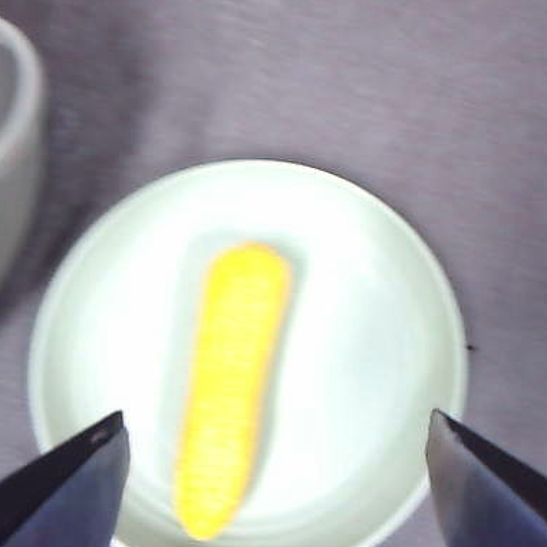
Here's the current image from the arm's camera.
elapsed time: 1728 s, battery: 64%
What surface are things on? A greyish-purple surface
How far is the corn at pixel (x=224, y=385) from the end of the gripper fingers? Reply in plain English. The corn at pixel (x=224, y=385) is located 152 mm from the end effector's fingertips.
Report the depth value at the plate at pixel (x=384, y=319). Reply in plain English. The camera sees the plate at pixel (x=384, y=319) at a depth of 326 mm.
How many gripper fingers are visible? Two
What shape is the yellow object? It is long and narrow with rounded ends.
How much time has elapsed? 1728 s
